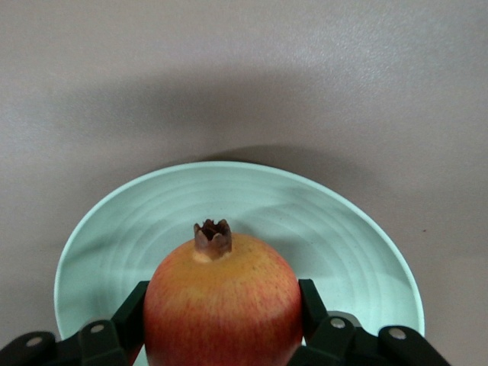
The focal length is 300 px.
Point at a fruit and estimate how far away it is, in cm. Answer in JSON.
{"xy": [223, 301], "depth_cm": 11.0}
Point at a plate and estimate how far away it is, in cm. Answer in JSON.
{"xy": [331, 243], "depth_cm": 17.8}
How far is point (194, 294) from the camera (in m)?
0.11
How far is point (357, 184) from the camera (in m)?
0.17
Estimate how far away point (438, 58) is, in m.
0.15
